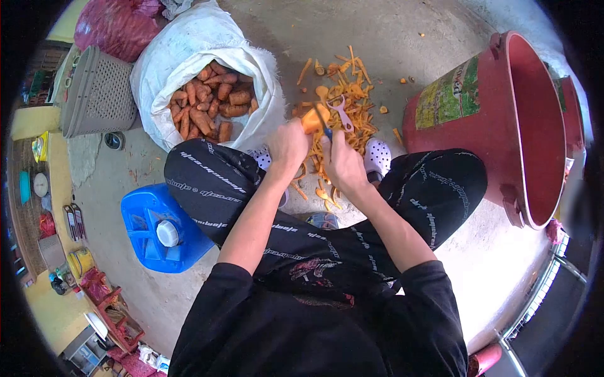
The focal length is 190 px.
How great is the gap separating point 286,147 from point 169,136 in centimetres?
48.6

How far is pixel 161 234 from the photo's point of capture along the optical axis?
399 millimetres

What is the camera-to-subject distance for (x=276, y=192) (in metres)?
0.329

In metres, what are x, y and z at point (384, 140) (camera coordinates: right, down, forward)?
(0.299, -0.182, 0.655)

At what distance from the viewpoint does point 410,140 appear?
57.3 centimetres

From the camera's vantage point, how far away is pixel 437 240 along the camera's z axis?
29.5 cm

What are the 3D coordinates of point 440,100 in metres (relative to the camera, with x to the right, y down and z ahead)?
(0.343, -0.221, 0.354)

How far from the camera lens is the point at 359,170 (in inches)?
13.24

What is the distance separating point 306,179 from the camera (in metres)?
0.706

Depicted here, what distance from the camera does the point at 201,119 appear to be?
608mm

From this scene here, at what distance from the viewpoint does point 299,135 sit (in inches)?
13.86

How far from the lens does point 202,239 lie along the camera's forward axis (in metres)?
0.488

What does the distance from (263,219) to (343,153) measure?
0.178 m

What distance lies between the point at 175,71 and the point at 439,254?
1293mm

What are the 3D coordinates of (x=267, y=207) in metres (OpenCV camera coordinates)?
(-0.060, 0.030, 0.318)

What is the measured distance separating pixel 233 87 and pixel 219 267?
0.628 meters
